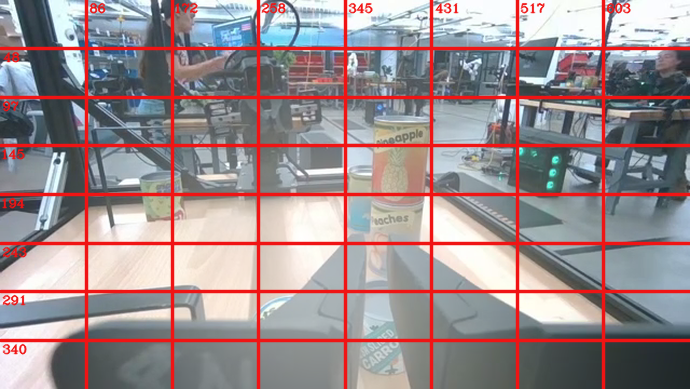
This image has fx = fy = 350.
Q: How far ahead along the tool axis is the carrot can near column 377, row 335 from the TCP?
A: 128 mm.
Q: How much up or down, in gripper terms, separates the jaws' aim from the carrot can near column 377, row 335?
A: 151 mm down.
